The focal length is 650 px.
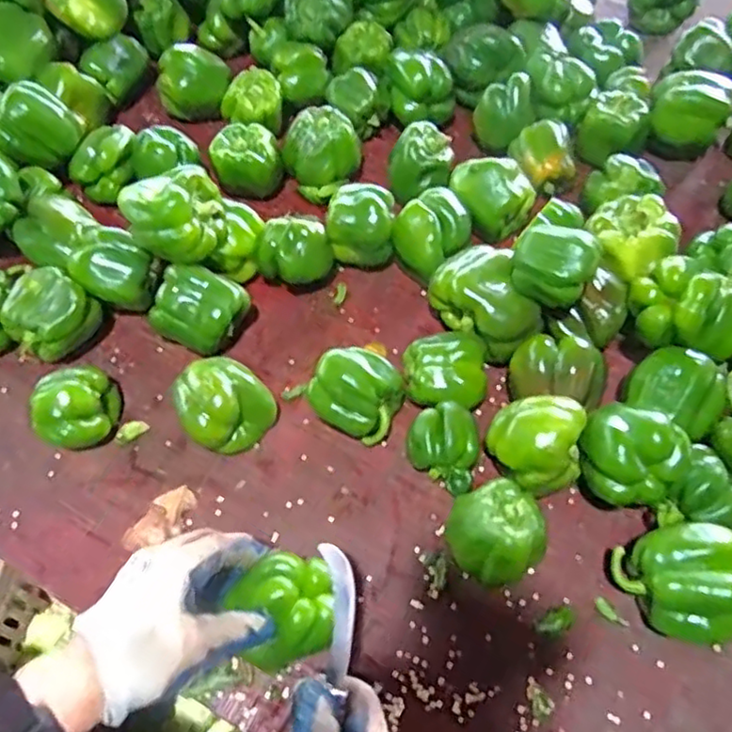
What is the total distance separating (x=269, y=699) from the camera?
47.8 cm

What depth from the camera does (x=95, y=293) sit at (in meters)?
0.59

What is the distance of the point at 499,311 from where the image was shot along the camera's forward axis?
1.837 feet

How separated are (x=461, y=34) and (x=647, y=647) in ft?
2.19

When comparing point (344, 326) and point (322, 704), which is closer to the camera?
point (322, 704)

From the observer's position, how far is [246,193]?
69.5 centimetres

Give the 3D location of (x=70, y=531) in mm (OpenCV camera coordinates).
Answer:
(-246, 137, 539)

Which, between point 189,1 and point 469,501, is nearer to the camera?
point 469,501

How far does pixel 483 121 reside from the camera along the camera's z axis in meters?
0.71

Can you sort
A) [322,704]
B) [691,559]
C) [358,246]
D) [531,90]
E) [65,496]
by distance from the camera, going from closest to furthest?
[322,704]
[691,559]
[65,496]
[358,246]
[531,90]

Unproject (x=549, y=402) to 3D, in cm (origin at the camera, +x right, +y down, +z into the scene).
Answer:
(14.8, 2.9, 52.1)

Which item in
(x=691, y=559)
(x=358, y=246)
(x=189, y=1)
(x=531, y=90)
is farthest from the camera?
(x=189, y=1)

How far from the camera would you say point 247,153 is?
2.200 feet

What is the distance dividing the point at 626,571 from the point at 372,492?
0.695 ft

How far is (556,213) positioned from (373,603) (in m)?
0.39

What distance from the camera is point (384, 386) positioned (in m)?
0.55

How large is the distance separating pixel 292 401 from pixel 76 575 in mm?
228

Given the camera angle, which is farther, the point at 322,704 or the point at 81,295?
the point at 81,295

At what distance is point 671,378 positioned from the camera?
1.744ft

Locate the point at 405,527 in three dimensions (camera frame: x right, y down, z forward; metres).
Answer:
(0.033, 0.136, 0.545)

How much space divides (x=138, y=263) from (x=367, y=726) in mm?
427

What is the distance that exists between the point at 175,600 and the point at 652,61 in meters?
0.86

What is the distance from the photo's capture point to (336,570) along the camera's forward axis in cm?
43.7
